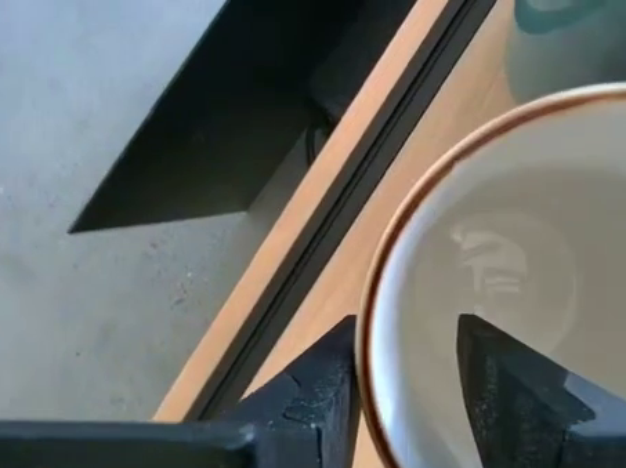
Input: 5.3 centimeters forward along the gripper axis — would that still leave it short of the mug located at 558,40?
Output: Yes.
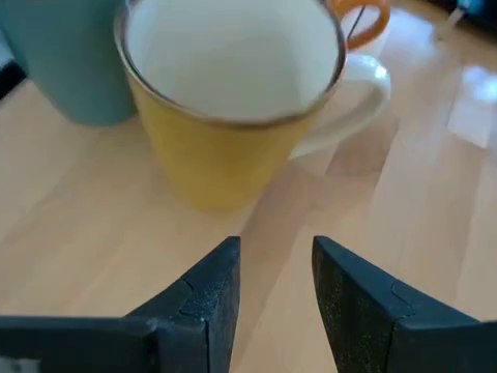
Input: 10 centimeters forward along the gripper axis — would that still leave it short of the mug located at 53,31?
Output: No.
